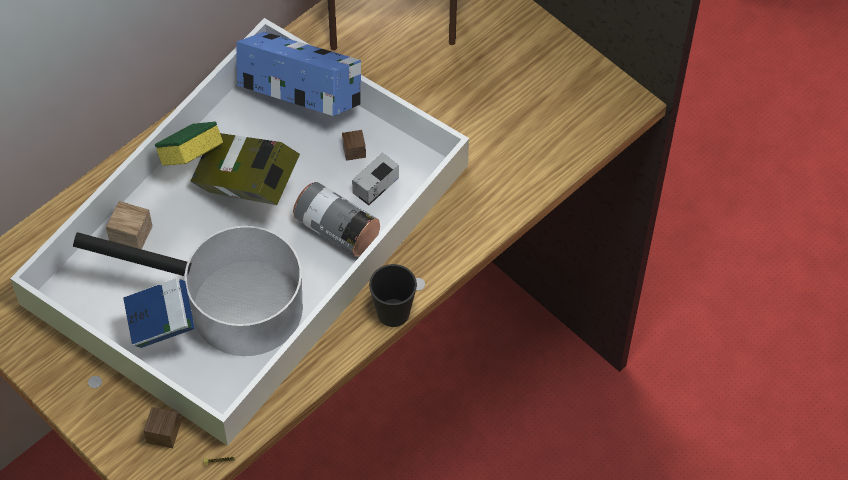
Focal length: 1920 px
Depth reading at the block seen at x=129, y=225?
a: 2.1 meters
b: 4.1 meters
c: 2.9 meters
c

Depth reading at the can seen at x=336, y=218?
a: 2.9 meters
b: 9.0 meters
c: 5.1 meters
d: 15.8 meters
a

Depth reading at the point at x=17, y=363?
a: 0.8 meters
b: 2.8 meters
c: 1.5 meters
b

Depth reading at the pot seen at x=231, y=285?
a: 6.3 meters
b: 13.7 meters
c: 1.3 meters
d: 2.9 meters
d

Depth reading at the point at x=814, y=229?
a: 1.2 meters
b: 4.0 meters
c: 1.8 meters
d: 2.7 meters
b

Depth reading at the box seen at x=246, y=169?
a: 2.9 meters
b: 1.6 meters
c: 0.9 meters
a

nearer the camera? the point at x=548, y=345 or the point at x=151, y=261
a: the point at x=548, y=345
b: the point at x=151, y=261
b

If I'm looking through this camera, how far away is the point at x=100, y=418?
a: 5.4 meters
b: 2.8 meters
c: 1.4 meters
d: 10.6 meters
b

